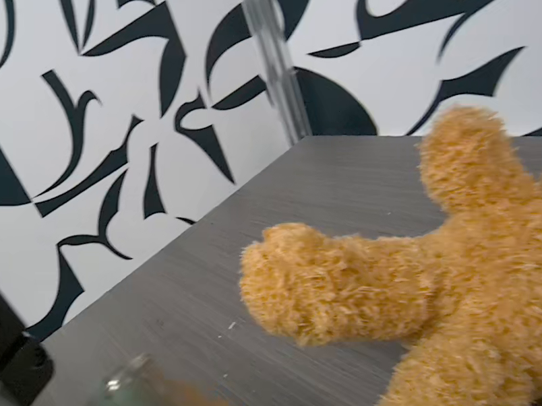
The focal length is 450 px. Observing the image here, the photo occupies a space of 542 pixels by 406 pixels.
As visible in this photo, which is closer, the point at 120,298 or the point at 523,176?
the point at 523,176

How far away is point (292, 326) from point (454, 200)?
153mm

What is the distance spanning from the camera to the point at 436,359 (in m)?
0.28

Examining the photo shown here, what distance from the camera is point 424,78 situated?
0.71 meters

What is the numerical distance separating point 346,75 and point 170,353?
51.1cm

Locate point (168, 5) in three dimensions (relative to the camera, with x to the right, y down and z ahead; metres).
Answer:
(-0.166, -0.287, 0.735)

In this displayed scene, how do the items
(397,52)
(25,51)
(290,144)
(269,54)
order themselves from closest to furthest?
(25,51) < (397,52) < (269,54) < (290,144)

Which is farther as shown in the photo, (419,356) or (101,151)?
(101,151)

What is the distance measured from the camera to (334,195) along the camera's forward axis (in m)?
0.65

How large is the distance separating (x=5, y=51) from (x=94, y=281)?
34.7 centimetres

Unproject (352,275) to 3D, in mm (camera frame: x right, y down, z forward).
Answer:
(45, 42, 292)

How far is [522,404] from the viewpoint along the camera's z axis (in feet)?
0.91

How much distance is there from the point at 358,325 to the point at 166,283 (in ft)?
1.18

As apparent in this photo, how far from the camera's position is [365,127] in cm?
81.7

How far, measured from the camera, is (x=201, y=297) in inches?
21.35

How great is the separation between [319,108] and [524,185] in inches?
20.89

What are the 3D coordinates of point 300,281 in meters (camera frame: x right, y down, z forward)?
(0.015, 0.045, 0.281)

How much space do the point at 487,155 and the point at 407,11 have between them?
1.266ft

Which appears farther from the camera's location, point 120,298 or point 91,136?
point 91,136

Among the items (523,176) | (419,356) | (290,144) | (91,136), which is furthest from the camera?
(290,144)

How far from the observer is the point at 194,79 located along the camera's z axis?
778 mm

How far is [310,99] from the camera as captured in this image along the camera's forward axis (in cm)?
87.1

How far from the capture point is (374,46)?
73.9 centimetres
